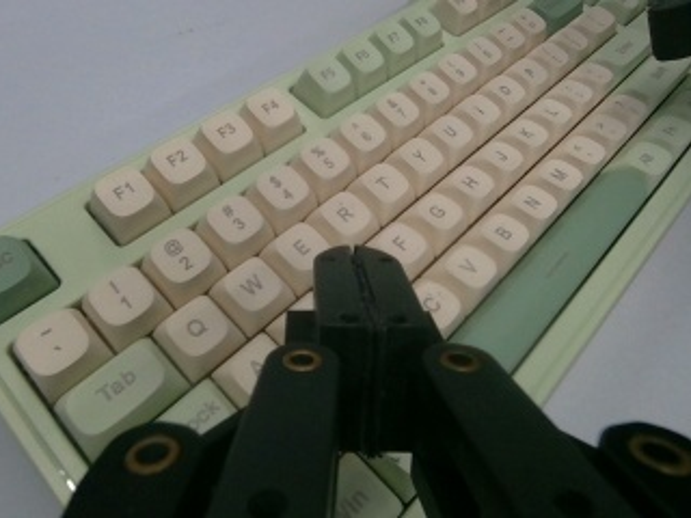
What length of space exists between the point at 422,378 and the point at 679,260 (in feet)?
0.571

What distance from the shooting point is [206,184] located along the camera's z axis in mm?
145

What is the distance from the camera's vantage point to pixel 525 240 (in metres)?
0.153

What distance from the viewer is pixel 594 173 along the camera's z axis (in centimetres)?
18.2

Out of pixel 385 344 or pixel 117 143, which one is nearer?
pixel 385 344

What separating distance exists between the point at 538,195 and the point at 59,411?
0.514 feet

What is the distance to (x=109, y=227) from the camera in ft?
0.432

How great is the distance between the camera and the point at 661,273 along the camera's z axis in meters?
0.192

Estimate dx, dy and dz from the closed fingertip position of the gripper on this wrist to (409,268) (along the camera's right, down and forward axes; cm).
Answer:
(1.9, -0.5, 2.8)

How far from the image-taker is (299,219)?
5.75 inches

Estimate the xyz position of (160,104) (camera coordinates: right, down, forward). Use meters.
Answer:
(-0.084, -0.071, 0.207)

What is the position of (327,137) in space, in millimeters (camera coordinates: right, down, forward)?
(-7, -44, 168)

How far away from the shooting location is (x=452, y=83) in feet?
0.618

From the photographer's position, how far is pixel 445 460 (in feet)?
0.220

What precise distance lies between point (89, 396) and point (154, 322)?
0.077ft

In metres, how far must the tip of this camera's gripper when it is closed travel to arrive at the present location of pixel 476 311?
0.048

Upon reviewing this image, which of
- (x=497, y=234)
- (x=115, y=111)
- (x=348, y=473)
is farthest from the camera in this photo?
(x=115, y=111)

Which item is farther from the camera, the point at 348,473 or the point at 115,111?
the point at 115,111

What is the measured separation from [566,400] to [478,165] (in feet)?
0.275

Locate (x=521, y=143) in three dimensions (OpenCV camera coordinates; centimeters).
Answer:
(6.4, -4.3, 17.9)

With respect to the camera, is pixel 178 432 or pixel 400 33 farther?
pixel 400 33

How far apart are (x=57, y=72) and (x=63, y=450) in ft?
0.607

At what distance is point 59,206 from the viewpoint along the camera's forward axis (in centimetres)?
13.3

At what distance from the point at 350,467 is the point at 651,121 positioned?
191mm

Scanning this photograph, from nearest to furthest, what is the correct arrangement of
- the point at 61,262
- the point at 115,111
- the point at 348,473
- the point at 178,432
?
the point at 178,432 → the point at 348,473 → the point at 61,262 → the point at 115,111

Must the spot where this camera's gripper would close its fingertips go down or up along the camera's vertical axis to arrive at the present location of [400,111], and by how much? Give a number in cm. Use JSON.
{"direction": "up", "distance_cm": 6.1}

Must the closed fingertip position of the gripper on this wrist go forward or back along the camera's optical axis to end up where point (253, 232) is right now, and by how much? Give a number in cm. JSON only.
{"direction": "forward", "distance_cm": 2.1}
